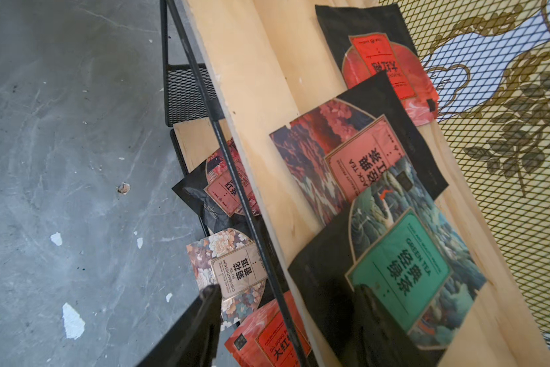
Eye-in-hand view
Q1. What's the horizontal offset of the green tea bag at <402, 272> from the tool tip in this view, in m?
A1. right: 0.055 metres

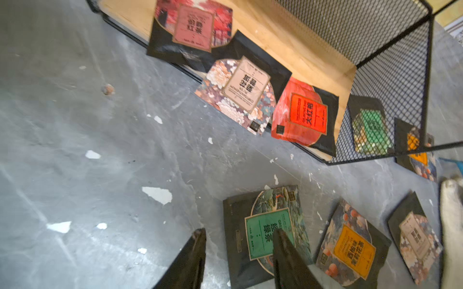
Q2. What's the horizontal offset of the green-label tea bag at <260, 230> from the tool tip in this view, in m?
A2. right: 0.024 metres

